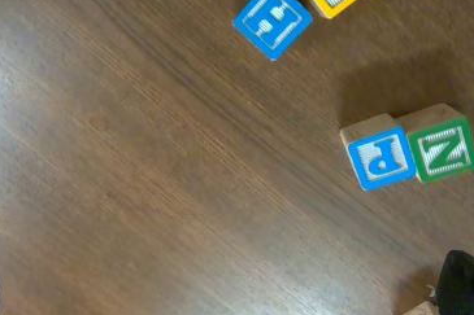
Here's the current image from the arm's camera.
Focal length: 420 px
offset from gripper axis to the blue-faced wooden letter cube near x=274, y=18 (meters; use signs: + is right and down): (0.036, -0.032)
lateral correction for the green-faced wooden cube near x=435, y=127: right
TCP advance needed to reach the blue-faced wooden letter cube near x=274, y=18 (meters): 0.149
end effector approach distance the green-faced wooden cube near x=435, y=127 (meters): 0.127
